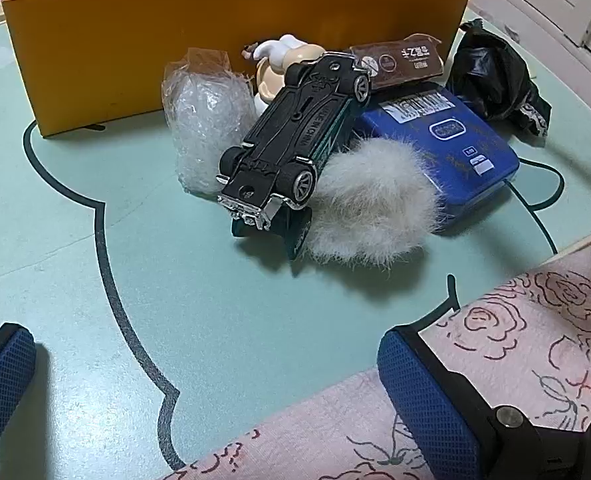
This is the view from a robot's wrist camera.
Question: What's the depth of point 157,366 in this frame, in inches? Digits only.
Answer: 4.5

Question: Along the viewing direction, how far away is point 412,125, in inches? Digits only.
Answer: 6.8

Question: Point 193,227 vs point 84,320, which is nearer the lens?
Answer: point 84,320

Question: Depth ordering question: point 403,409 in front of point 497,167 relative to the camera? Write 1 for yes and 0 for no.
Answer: 1

